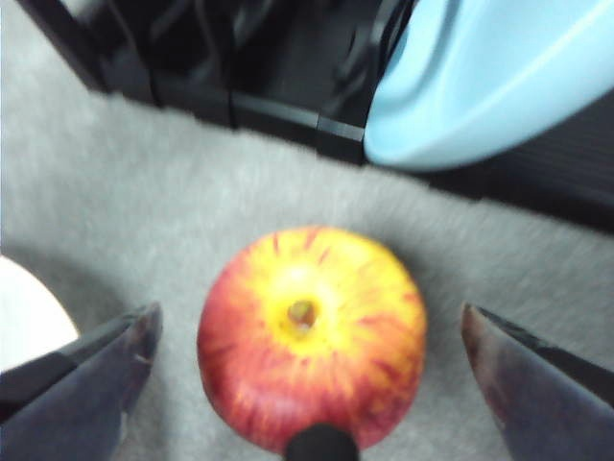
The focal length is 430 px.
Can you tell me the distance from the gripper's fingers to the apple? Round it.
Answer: 2 cm
